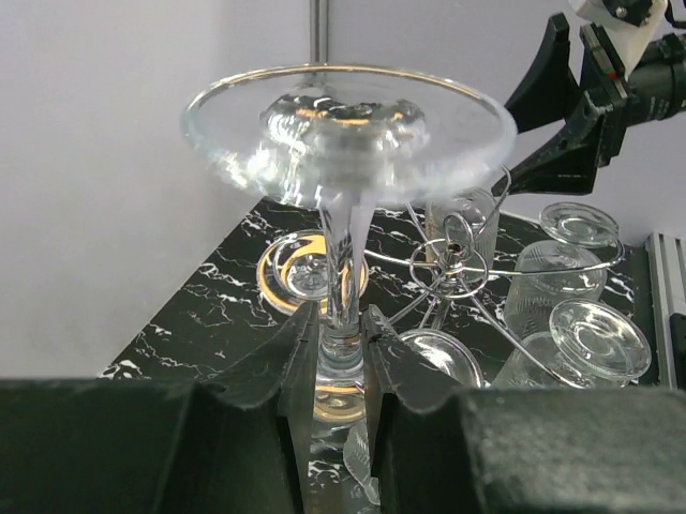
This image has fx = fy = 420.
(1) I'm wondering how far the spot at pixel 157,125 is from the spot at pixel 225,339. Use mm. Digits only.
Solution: 312
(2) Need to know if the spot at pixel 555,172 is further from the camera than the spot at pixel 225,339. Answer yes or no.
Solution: no
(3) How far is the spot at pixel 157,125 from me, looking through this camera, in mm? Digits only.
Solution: 527
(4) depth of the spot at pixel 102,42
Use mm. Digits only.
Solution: 421
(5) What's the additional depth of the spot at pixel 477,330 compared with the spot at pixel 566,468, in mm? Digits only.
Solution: 624
